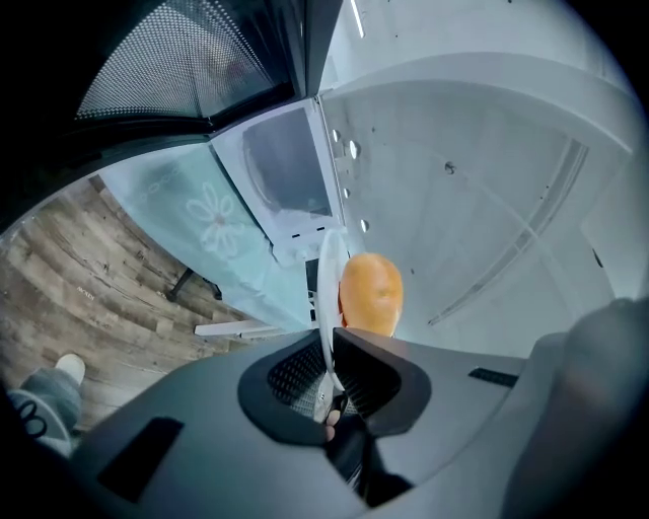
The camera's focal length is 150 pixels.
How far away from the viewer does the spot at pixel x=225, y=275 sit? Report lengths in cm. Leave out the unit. 30.8
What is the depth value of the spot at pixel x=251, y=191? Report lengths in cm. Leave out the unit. 34.9
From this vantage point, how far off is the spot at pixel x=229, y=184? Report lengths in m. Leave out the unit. 0.327
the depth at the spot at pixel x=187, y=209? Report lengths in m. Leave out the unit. 0.198
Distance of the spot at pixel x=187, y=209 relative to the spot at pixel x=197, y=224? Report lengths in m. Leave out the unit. 0.032
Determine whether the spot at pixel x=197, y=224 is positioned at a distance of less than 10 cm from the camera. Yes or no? no
